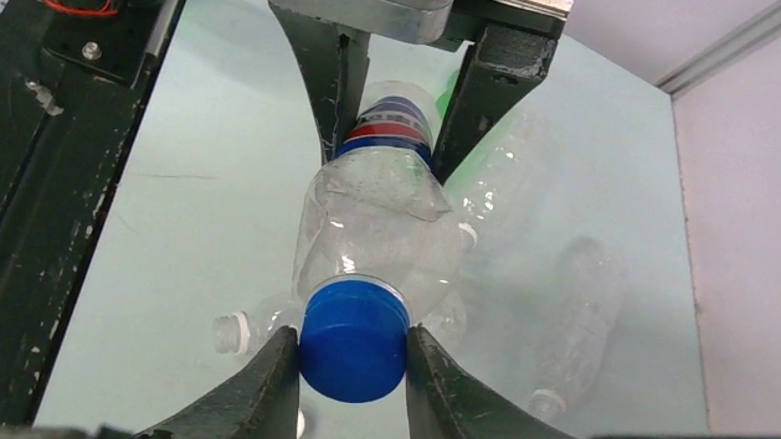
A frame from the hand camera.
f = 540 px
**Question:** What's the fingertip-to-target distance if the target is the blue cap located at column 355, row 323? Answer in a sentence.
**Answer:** The Euclidean distance from the gripper fingertips to the blue cap located at column 355, row 323 is 16 mm.

